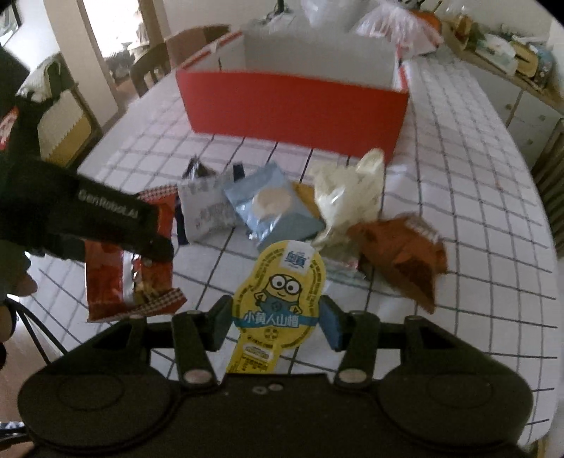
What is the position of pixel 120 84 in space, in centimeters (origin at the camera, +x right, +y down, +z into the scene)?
(-194.3, -192.2, 238.0)

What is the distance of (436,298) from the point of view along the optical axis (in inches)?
8.15

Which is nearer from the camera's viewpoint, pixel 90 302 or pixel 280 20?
pixel 90 302

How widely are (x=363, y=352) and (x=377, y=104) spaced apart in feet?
0.791

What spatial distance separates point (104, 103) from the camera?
160.3cm

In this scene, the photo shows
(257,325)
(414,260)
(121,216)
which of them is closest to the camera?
(121,216)

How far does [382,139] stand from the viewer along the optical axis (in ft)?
0.856

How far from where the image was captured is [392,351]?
0.188 meters

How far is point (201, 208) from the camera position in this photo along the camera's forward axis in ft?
0.798

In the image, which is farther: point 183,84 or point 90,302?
point 183,84

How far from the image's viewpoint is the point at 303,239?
0.734ft

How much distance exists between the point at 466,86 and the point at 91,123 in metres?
2.191

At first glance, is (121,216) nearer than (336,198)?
Yes

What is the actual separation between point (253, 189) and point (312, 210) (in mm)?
56

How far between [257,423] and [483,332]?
251 millimetres

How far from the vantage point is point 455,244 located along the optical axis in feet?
0.765

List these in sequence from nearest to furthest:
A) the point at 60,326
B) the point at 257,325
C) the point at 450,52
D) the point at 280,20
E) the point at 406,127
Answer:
the point at 257,325 → the point at 60,326 → the point at 406,127 → the point at 450,52 → the point at 280,20

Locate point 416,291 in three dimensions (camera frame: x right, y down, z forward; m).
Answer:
(0.101, 0.037, 0.170)

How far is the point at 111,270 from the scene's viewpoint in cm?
16.3

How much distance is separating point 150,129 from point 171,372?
0.374 m

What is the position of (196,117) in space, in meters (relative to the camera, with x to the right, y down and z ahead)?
(-0.112, -0.169, 0.322)

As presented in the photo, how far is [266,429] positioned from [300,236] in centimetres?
18.4

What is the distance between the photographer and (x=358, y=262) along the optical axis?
0.709 ft
